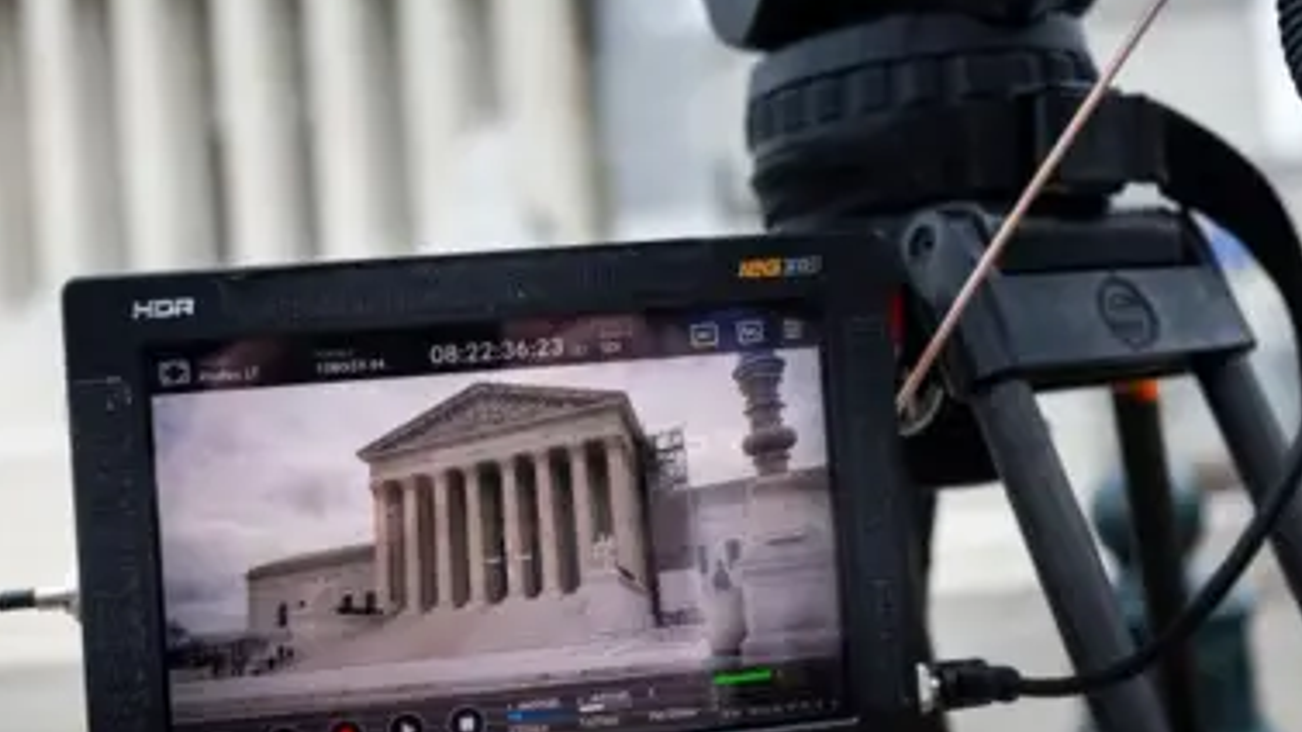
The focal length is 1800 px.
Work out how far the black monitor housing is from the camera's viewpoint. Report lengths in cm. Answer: roughly 38.5 centimeters
